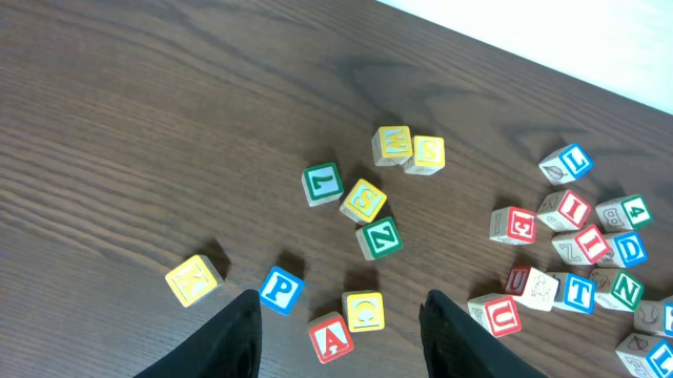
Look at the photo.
Based on this photo, what's the distance between the surface at (398,97) and the surface at (568,210)?
A) 8.1 in
B) 15.0 in
C) 4.3 in
D) 27.9 in
-> A) 8.1 in
Can you tell me which is farther away, the surface at (648,236) or the surface at (58,359)?
A) the surface at (648,236)
B) the surface at (58,359)
-> A) the surface at (648,236)
Let me know the depth of the surface at (568,210).
A) 13.1 in
B) 23.1 in
C) 7.4 in
-> A) 13.1 in
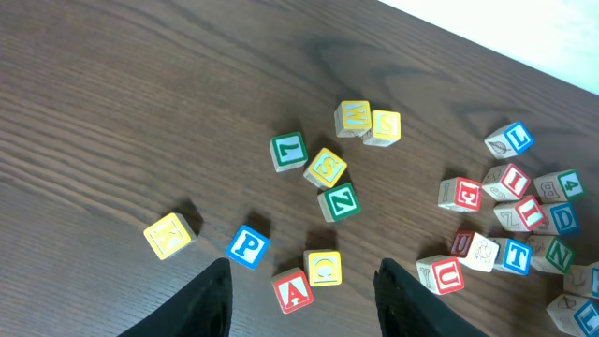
Based on this photo, what's the distance between the surface at (328,91) and the surface at (382,17)?
A) 5.0 in
B) 51.5 in
C) 10.9 in
D) 23.6 in
-> A) 5.0 in
Let me know the depth of the surface at (477,59).
A) 8.2 in
B) 15.3 in
-> B) 15.3 in
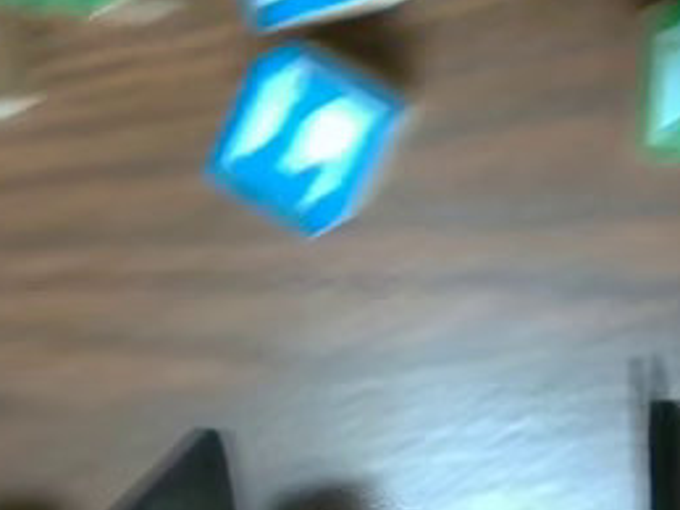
Based on this photo, what's the distance between the surface at (634,14) and the surface at (623,382)?
A) 6.9 in
B) 3.4 in
-> B) 3.4 in
Let me know the depth of the surface at (463,203).
A) 12.5 in
B) 8.0 in
-> B) 8.0 in
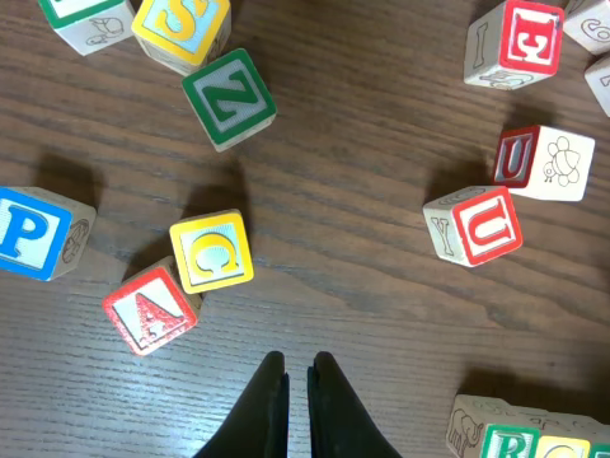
Based on this photo, what's the distance between the surface at (467,78) and the surface at (577,32)?
A) 2.6 in
B) 10.8 in
C) 5.3 in
-> A) 2.6 in
Let me know the depth of the surface at (549,345).
A) 4.3 in
B) 9.3 in
C) 6.3 in
-> B) 9.3 in
